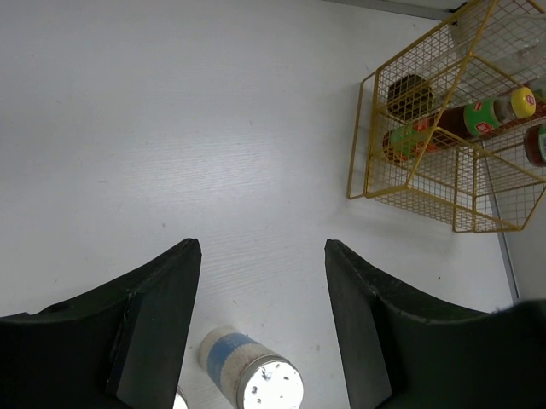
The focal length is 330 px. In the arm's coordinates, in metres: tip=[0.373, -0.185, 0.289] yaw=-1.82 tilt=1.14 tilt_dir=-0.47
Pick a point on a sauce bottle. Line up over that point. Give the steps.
Sauce bottle: pixel (471, 121)
Going straight down, the gripper lands at: (169, 264)
Gap right in the picture ≈ 0.321 m
Gap up in the picture ≈ 0.171 m
Picture right, in the arm's axes = (cos(yaw), sin(yaw)) = (cos(-1.82), sin(-1.82)) = (-0.247, -0.969)
Picture up, in the arm's axes = (-sin(yaw), cos(yaw)) = (0.969, -0.247)
Move = gap right × picture right + gap up × picture up = 0.321 × (-0.247, -0.969) + 0.171 × (0.969, -0.247) = (0.086, -0.353) m
New position = tip + move = (0.373, -0.185) + (0.086, -0.353) = (0.459, -0.538) m
Length of the move = √(0.086² + (-0.353)²) = 0.363 m
Lined up to begin with (within 0.02 m)? 0.363 ≥ 0.02, so no
